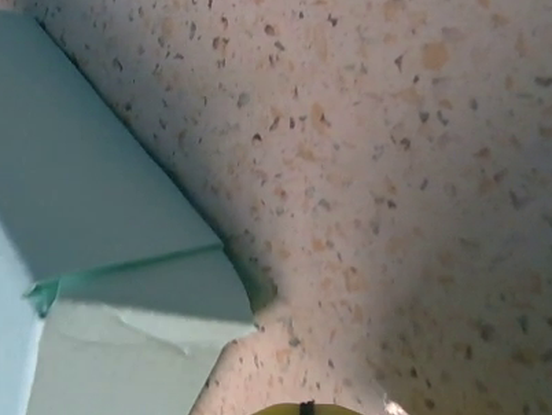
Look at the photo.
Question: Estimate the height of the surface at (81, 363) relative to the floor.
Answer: approx. 3.7 cm

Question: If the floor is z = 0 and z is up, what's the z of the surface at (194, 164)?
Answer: approx. 0.0 cm

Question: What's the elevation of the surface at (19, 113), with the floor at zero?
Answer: approx. 2.6 cm

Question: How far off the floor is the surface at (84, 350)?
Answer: approx. 3.7 cm

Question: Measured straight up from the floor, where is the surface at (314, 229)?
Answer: approx. 0.0 cm

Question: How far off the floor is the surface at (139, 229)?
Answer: approx. 1.9 cm

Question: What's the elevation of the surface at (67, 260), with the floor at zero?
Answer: approx. 3.7 cm

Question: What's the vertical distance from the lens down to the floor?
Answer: approx. 7.6 cm

